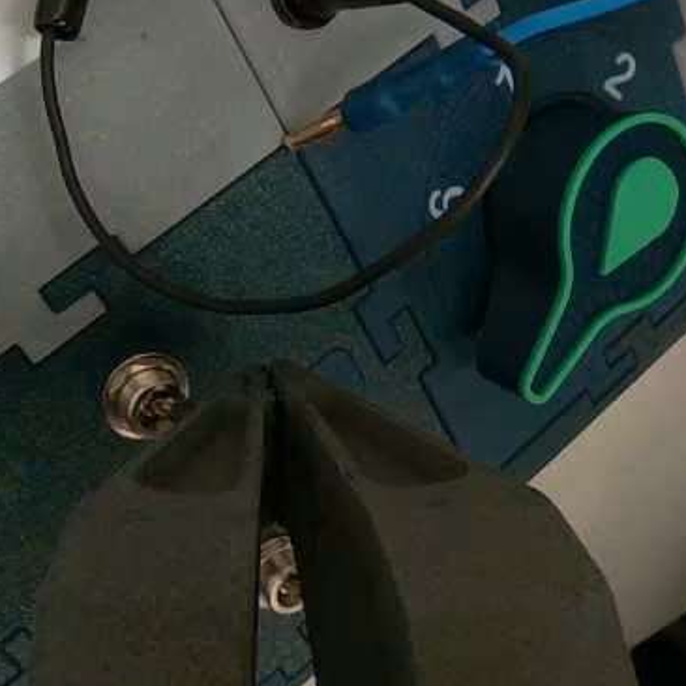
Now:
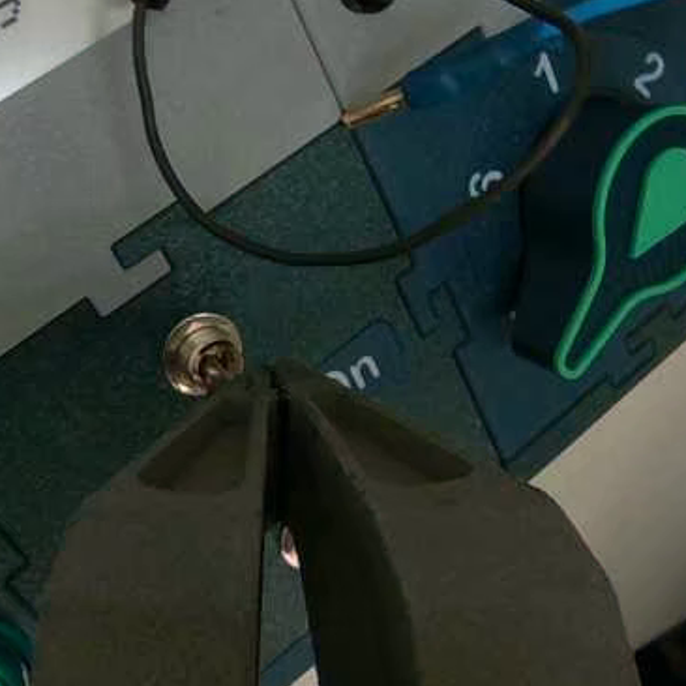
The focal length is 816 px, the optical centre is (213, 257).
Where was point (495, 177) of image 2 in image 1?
[456, 192]
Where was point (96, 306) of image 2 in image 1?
[27, 353]
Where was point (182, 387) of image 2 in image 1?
[125, 432]
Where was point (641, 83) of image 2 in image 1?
[612, 85]
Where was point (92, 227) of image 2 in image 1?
[18, 271]
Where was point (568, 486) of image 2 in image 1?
[561, 488]
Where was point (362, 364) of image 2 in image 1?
hidden
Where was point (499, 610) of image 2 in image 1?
on the gripper
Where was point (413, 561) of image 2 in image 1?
on the gripper
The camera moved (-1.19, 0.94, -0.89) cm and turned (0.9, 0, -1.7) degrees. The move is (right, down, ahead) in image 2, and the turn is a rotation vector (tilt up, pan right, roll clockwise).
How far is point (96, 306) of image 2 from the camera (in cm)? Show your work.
Same point in image 1: (27, 353)
Lens distortion: small
Without the rotation = (27, 353) rotated by (-0.9, 0, 1.7) degrees = (24, 360)
Parallax in x = 24 - 96 = -72 px
Pixels from centre = 24 - 213 = -189 px
Depth = (focal length * move right - pixels from centre * move ahead) / parallax = (816 * (-1.19) - (-189) * (-0.89)) / (-72) = (-971.04 - 168.21) / (-72) = -1139.25 / (-72) = 15.8 cm
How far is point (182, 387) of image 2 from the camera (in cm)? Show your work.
Same point in image 1: (125, 432)
Lens distortion: small
Without the rotation = (125, 432) rotated by (-0.9, 0, 1.7) degrees = (119, 443)
Parallax in x = 119 - 182 = -63 px
Pixels from centre = 119 - 213 = -94 px
Depth = (focal length * move right - pixels from centre * move ahead) / parallax = (816 * (-1.19) - (-94) * (-0.89)) / (-63) = (-971.04 - 83.66) / (-63) = -1054.7 / (-63) = 16.7 cm
